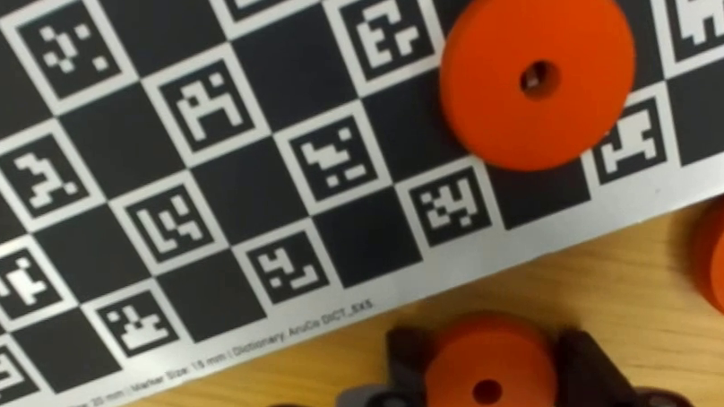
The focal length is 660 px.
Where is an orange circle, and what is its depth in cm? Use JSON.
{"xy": [545, 22], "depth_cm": 12.1}
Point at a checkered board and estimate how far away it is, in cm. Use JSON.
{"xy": [139, 175], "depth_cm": 14.4}
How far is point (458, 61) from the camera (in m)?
0.125
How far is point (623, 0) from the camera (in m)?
0.130
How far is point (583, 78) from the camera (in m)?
0.126
